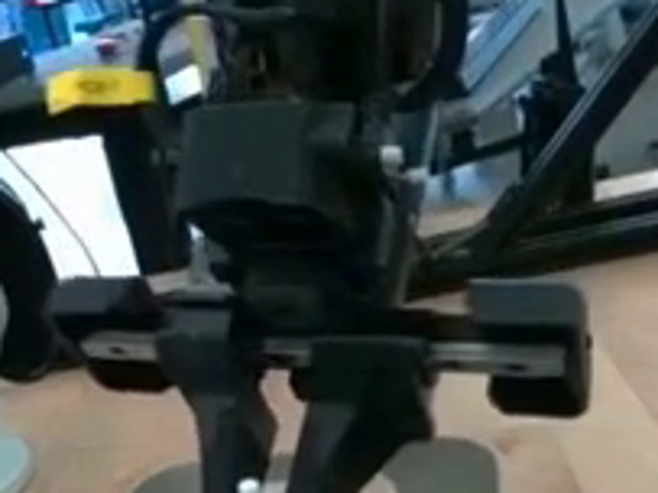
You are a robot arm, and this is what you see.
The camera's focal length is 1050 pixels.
depth at pixel (92, 303): 36 cm
closest between pixel (144, 199) and pixel (183, 303): pixel (183, 303)
nearer to lens (pixel (390, 248) / pixel (572, 72)): pixel (390, 248)
pixel (426, 322) distance to camera: 34 cm
distance from camera to pixel (348, 287): 35 cm
pixel (348, 287) / pixel (572, 72) distance: 53 cm
